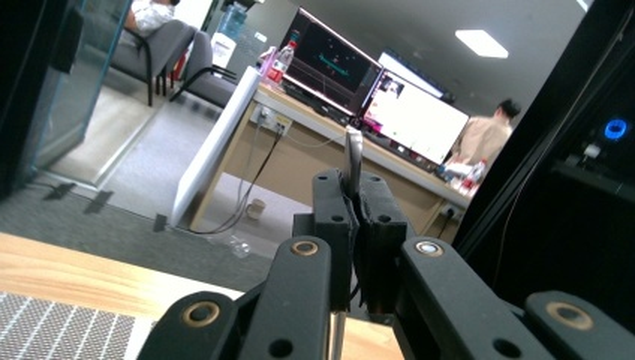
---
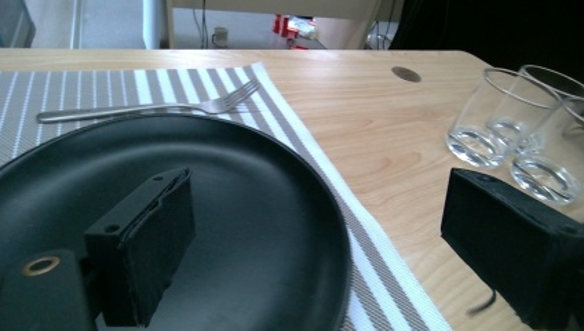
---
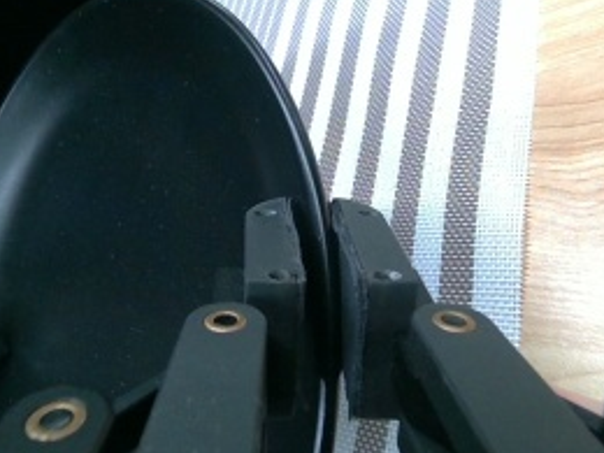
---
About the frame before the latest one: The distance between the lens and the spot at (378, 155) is 0.30 meters.
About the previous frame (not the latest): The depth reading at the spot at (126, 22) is 1.91 meters.
